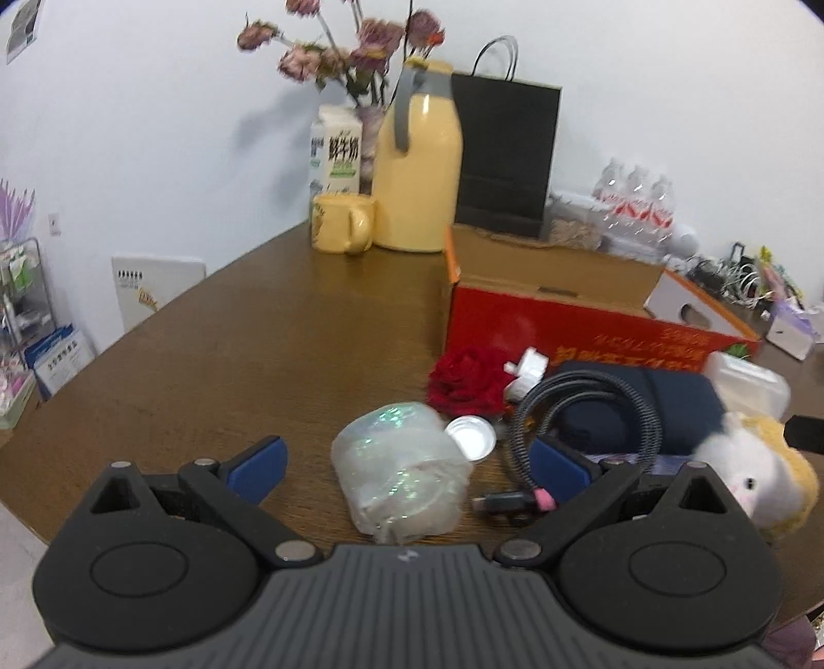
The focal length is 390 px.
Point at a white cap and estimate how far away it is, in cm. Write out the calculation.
Location: (471, 438)
Opposite edges: (459, 417), (489, 454)
Size in the image = √((489 - 459)² + (454 - 417)²) = 48 px
Real size ≈ 2.9 cm
Distance = focal length · real size / size in the image = 390 · 2.9 / 48 = 23.6 cm
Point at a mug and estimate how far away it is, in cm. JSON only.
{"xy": [340, 222], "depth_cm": 53.0}
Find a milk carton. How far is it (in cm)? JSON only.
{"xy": [335, 150], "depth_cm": 60.2}
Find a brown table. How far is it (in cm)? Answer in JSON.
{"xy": [258, 361], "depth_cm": 29.6}
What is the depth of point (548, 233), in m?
0.704
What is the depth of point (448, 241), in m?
0.386
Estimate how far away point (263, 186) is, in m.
0.828
